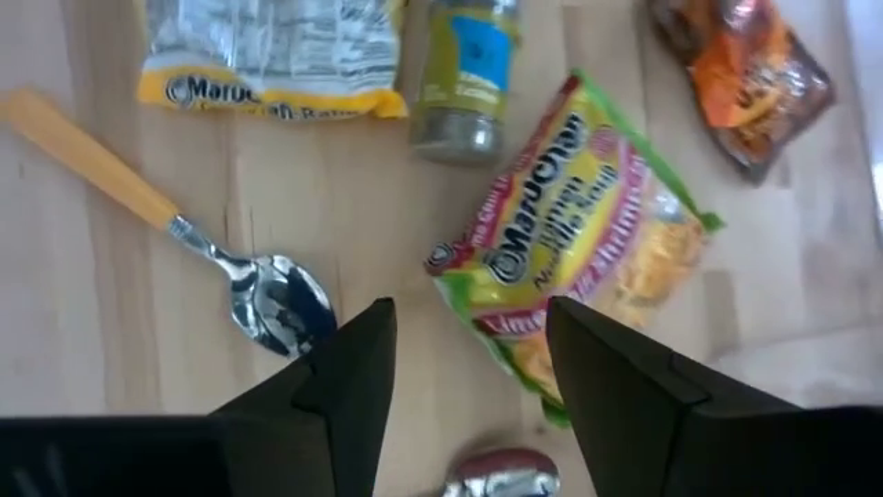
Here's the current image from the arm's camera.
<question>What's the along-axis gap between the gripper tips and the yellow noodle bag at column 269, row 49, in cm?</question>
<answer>11.5</answer>
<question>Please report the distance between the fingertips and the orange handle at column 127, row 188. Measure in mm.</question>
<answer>195</answer>
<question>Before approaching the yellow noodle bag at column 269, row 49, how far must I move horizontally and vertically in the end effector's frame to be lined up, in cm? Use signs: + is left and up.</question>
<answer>8.4, 6.9</answer>
